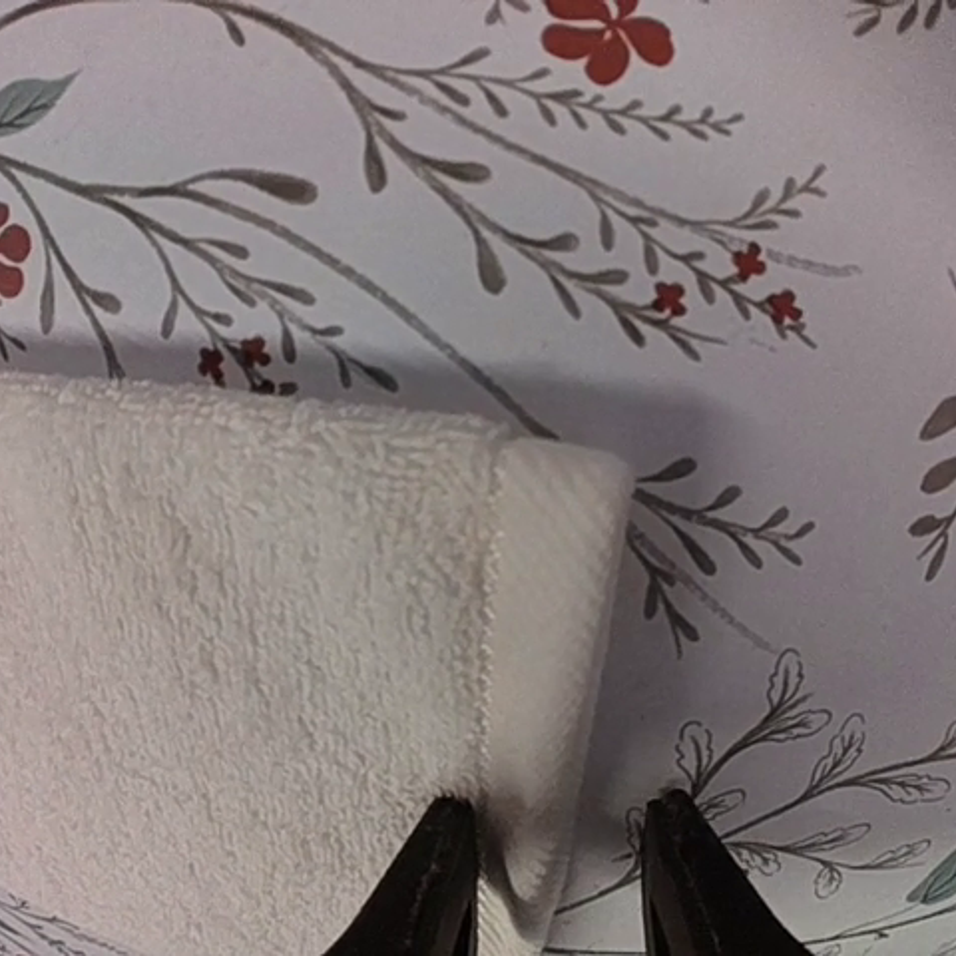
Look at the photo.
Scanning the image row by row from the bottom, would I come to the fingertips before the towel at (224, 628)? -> Yes.
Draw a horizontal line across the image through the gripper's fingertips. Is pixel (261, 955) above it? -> No.
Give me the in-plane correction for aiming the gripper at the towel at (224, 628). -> About 0.044 m left and 0.034 m up.
